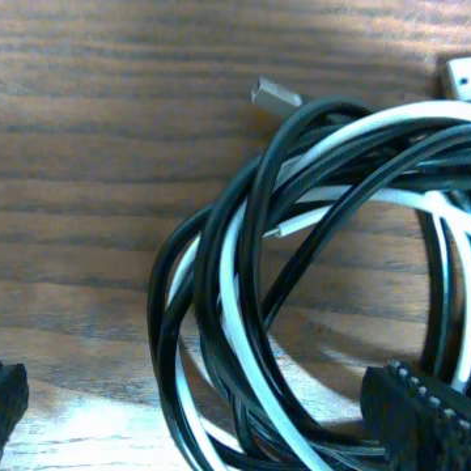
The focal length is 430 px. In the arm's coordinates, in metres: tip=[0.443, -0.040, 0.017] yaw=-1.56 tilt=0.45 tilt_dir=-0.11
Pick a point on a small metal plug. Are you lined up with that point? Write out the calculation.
Small metal plug: pixel (470, 73)
Spot straight below the gripper: (192, 373)
Error right in the image ≈ 0.079 m
Error up in the image ≈ 0.080 m
Image right, in the arm's axes = (cos(yaw), sin(yaw)) = (cos(-1.56), sin(-1.56)) = (0.011, -1.000)
Image up, in the arm's axes = (-sin(yaw), cos(yaw)) = (1.000, 0.011)
Move = error right × image right + error up × image up = 0.079 × (0.011, -1.000) + 0.080 × (1.000, 0.011) = (0.081, -0.078) m
Goal = tip + move = (0.443, -0.040) + (0.081, -0.078) = (0.524, -0.118) m
Length of the move = √(0.081² + (-0.078)²) = 0.112 m
Lined up (within 0.02 m)? 0.112 ≥ 0.02, so no
